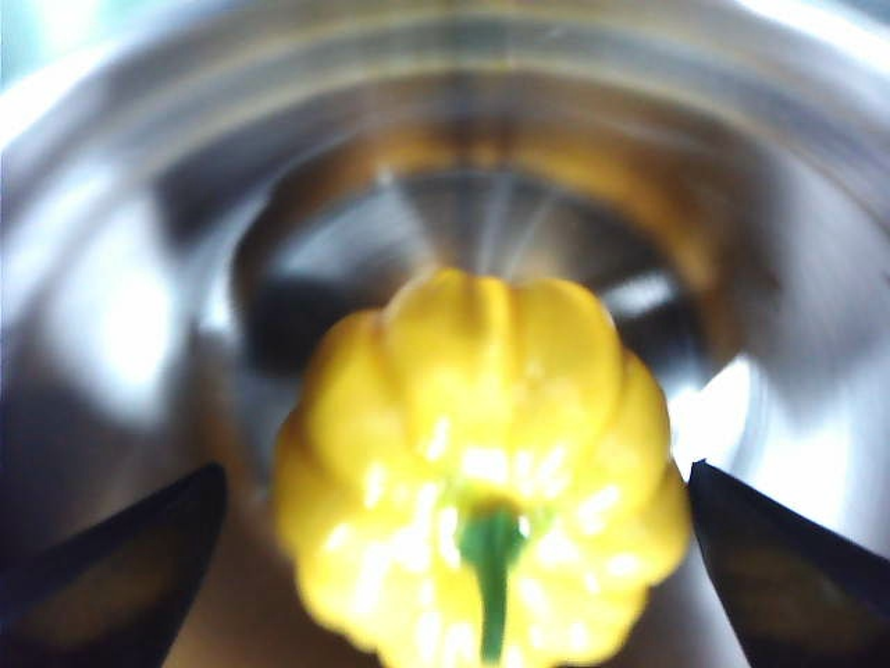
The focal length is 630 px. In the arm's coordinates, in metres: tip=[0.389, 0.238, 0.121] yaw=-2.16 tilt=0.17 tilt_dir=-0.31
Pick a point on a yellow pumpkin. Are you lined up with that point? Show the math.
Yellow pumpkin: pixel (480, 544)
Going straight down, the gripper lands at: (461, 482)
Error right in the image ≈ 0.005 m
Error up in the image ≈ 0.002 m
Image right, in the arm's axes = (cos(yaw), sin(yaw)) = (cos(-2.16), sin(-2.16)) = (-0.556, -0.831)
Image up, in the arm's axes = (-sin(yaw), cos(yaw)) = (0.831, -0.556)
Move = error right × image right + error up × image up = 0.005 × (-0.556, -0.831) + 0.002 × (0.831, -0.556) = (-0.001, -0.005) m
New position = tip + move = (0.389, 0.238) + (-0.001, -0.005) = (0.388, 0.233) m
Length of the move = √((-0.001)² + (-0.005)²) = 0.005 m
Lined up (within 0.02 m)? 0.005 < 0.02, so yes
